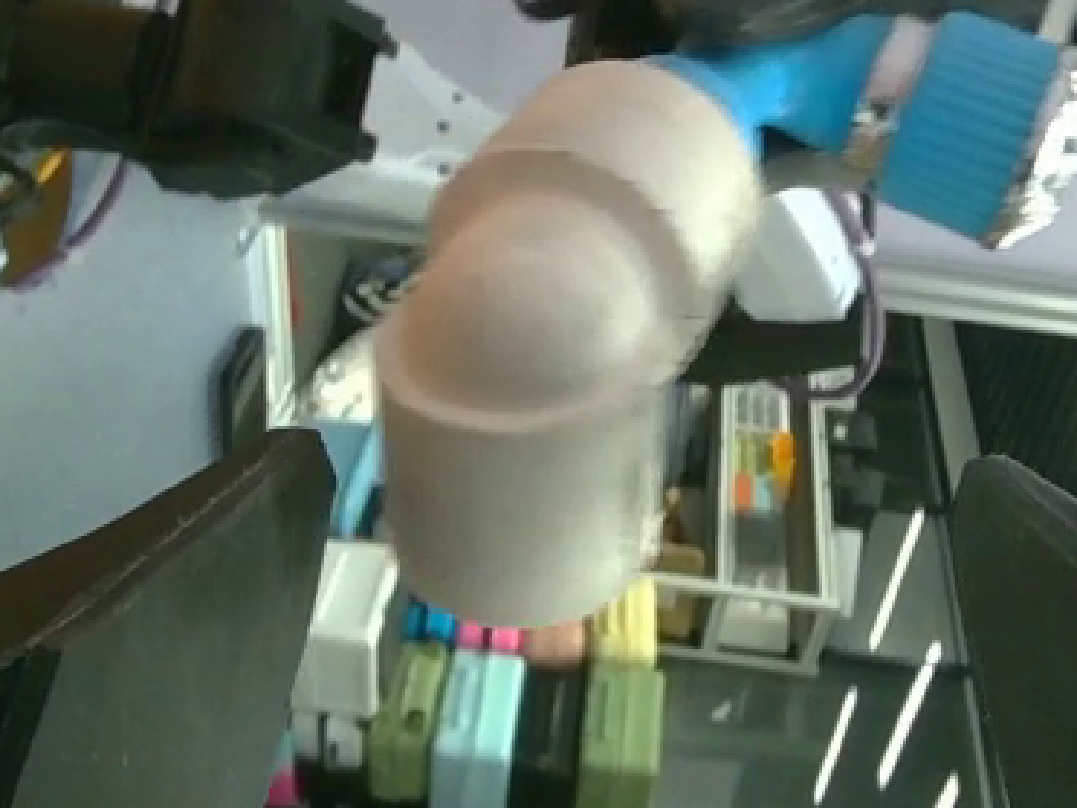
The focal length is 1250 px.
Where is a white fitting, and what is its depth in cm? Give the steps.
Location: (594, 212)
Edge pixels: (459, 615), (633, 66)
Span in pixels = sqrt((633 - 459)**2 + (615 - 66)**2) = 576 px
Physical span ~ 7.0 cm
Distance = focal length * physical span / span in pixels = 1250 * 7.0 / 576 = 15.2 cm
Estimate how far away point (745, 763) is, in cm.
434.2
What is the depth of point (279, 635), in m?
0.125
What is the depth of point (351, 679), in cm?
379.5
